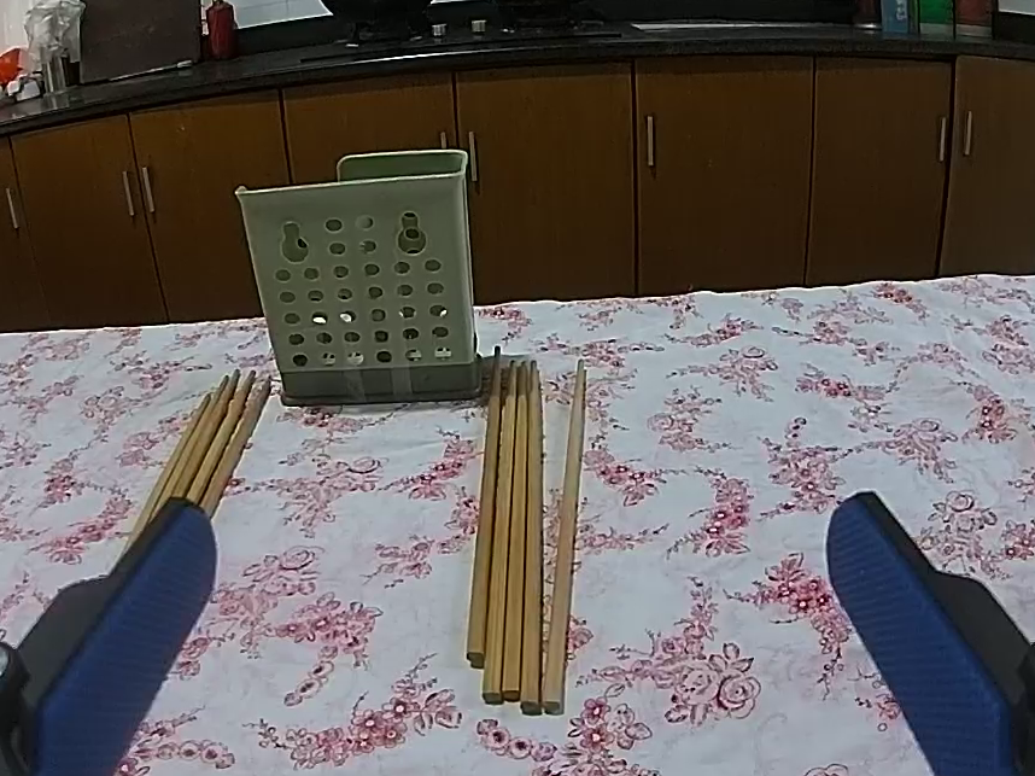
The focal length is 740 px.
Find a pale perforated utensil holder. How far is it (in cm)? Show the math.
Position in the image: (363, 272)
Edge pixels: (350, 156), (366, 400)
Size in the image = sqrt((366 - 350)^2 + (400 - 156)^2) = 245 px
Actual size: about 15.6 cm
Depth = focal length * actual size / size in the image = 740 * 15.6 / 245 = 47.1 cm
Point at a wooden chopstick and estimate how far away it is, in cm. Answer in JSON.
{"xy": [578, 397], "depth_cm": 45.5}
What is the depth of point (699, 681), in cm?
25.3
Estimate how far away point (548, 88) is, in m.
1.537
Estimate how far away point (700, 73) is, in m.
1.528
